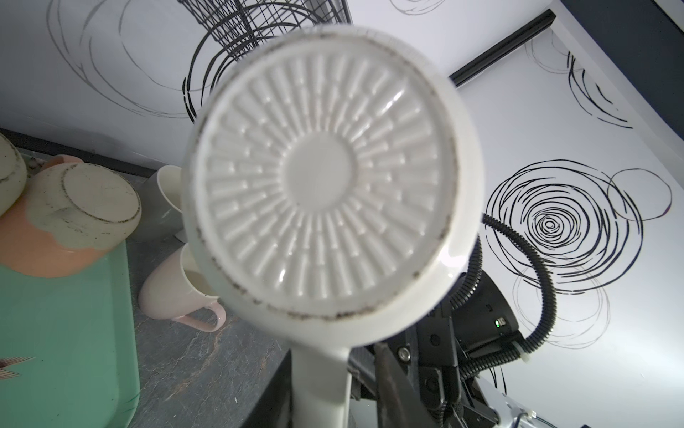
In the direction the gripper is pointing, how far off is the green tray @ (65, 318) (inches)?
Approximately 4.6 in.

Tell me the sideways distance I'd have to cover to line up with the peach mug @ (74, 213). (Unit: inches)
About 9.7 in left.

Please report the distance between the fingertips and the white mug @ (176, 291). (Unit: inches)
I estimate 11.1 in.

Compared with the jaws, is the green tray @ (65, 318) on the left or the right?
Confirmed: left.

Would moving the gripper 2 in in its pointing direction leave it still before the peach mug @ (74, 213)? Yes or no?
Yes

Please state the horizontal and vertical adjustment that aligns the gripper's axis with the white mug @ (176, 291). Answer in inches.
To center the white mug @ (176, 291) on the tool axis, the gripper moves 7.8 in left and 4.7 in down.

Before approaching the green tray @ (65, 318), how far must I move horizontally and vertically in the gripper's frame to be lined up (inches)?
The gripper should go 11.4 in left and 4.5 in down.

